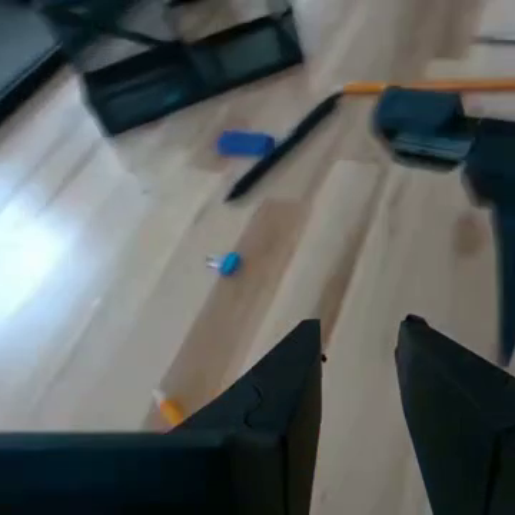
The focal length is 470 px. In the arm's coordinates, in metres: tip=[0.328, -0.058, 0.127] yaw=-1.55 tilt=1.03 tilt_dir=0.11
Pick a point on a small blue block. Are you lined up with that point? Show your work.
Small blue block: pixel (239, 142)
Where the gripper would land if it went straight down: (390, 484)
Error right in the image ≈ -0.098 m
Error up in the image ≈ 0.256 m
Image right, in the arm's axes = (cos(yaw), sin(yaw)) = (cos(-1.55), sin(-1.55)) = (0.021, -1.000)
Image up, in the arm's axes = (-sin(yaw), cos(yaw)) = (1.000, 0.021)
Move = error right × image right + error up × image up = -0.098 × (0.021, -1.000) + 0.256 × (1.000, 0.021) = (0.254, 0.103) m
New position = tip + move = (0.328, -0.058) + (0.254, 0.103) = (0.582, 0.045) m
Length of the move = √(0.254² + 0.103²) = 0.274 m
Lined up (within 0.02 m)? 0.274 ≥ 0.02, so no
